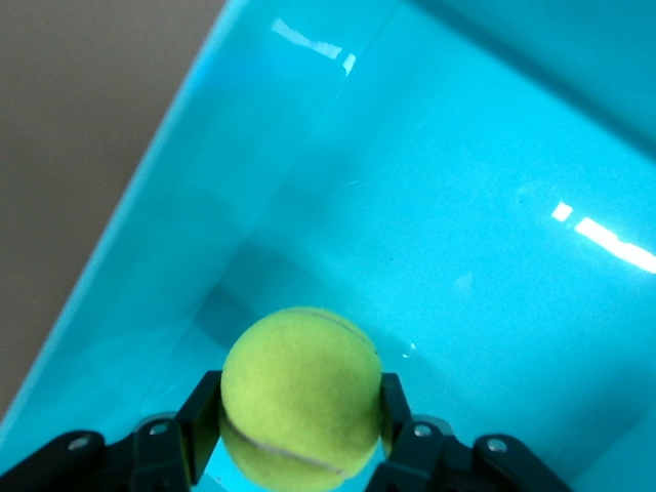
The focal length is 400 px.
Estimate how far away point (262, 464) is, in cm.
12.6
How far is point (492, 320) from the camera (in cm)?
21.4
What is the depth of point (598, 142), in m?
0.20
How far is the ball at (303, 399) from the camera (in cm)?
13.8
